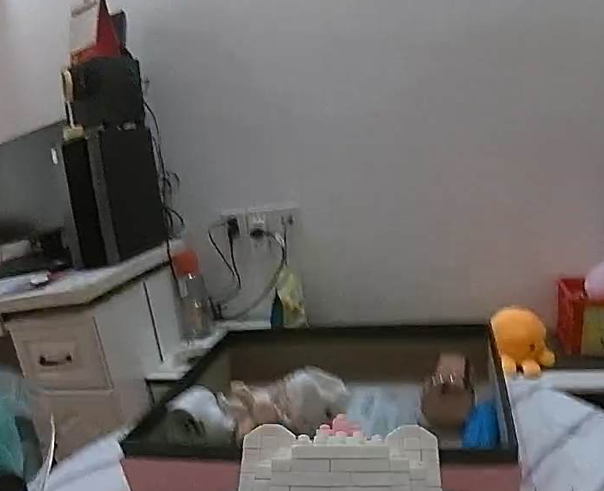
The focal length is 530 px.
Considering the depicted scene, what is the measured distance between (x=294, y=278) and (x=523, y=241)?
65.1 centimetres

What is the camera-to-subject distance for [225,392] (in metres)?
0.523

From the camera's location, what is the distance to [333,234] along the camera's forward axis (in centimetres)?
151.9

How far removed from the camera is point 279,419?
387 mm

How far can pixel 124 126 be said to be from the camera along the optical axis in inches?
55.74

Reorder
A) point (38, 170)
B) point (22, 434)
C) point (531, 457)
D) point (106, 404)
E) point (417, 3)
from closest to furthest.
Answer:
point (22, 434), point (531, 457), point (106, 404), point (417, 3), point (38, 170)

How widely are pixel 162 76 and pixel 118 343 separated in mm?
839

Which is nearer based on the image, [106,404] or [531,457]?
[531,457]

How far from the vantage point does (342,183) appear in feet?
4.889

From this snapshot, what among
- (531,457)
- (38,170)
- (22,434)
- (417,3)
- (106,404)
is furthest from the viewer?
(38,170)

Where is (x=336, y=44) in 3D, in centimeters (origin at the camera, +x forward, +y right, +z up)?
(142.2, 8.7, 57.4)

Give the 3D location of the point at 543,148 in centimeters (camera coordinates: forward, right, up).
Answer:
(132.7, 64.0, 29.2)

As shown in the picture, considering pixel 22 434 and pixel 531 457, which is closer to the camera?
pixel 22 434

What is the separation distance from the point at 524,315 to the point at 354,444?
1.194 metres

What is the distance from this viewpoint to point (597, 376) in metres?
1.069

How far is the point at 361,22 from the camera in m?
1.395

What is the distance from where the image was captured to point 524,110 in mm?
1324

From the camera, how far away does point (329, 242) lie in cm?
152.8

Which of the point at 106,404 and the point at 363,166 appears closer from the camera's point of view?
the point at 106,404

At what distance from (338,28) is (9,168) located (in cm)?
112.4

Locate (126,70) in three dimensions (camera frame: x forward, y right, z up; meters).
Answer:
(1.409, -0.493, 0.519)

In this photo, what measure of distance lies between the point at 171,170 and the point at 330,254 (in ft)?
1.836

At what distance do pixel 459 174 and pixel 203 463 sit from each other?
1.228 m
